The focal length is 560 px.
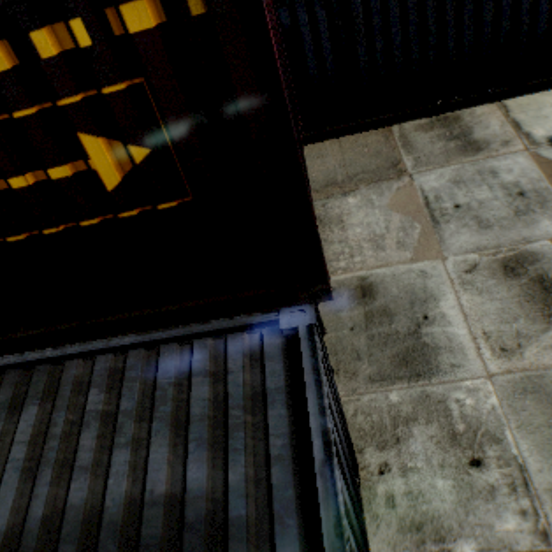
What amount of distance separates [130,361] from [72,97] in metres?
2.40

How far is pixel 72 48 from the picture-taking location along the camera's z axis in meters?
2.96

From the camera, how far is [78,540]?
12.7 feet

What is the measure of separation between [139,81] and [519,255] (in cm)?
670

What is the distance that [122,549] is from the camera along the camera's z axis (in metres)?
3.81

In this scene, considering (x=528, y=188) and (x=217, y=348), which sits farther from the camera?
(x=528, y=188)

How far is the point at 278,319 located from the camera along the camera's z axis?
4640 millimetres

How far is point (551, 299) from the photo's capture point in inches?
306

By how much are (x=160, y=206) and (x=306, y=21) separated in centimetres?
678

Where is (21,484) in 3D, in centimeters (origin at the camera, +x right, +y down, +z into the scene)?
(-193, 156, 425)

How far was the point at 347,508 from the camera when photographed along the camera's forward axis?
4.19 metres

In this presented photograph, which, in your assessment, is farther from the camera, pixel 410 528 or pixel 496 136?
pixel 496 136

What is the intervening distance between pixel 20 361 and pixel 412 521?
4.34m

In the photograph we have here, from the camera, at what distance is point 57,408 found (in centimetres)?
460

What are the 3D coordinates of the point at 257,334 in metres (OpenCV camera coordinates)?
(-0.18, 0.46, 4.71)

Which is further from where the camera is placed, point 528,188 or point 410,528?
point 528,188

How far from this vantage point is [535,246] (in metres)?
8.38

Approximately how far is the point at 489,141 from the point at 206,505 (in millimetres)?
8369

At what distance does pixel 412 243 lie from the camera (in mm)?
8882

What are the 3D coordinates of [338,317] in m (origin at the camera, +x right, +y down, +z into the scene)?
(0.84, 0.55, 8.26)

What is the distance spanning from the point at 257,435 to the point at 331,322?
13.8 feet

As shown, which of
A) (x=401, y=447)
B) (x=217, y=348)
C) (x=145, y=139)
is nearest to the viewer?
(x=145, y=139)

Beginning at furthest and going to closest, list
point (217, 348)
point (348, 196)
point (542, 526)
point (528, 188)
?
point (348, 196) → point (528, 188) → point (542, 526) → point (217, 348)
